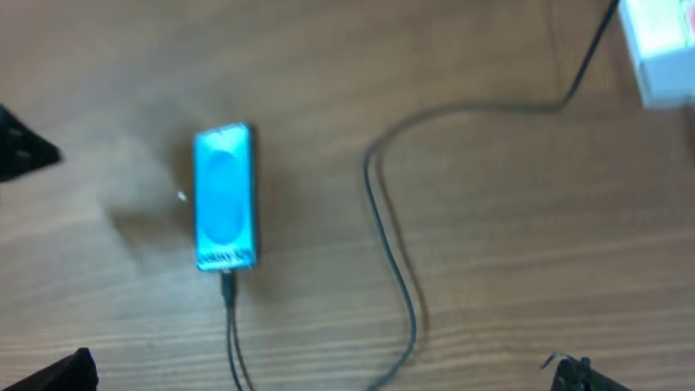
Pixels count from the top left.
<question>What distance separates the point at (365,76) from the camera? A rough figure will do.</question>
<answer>45 cm.</answer>
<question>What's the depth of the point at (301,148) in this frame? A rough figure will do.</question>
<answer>46 cm.</answer>
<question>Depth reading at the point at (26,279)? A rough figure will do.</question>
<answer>56 cm.</answer>
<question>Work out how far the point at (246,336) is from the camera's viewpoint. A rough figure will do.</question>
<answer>44 cm.</answer>
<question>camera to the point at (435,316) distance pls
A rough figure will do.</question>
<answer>39 cm.</answer>
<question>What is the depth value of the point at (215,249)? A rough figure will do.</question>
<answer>46 cm.</answer>
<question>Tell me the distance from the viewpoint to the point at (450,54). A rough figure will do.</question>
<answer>43 cm.</answer>
